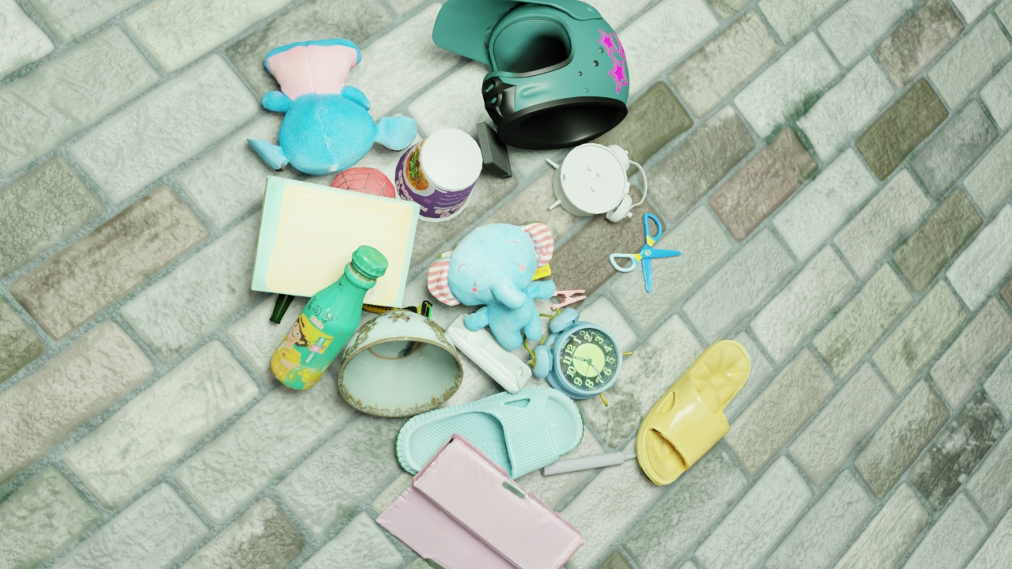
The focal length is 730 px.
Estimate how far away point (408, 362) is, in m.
0.907
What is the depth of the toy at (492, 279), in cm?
98.6
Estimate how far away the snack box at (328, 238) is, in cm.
93.3
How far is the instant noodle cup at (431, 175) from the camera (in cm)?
99.0
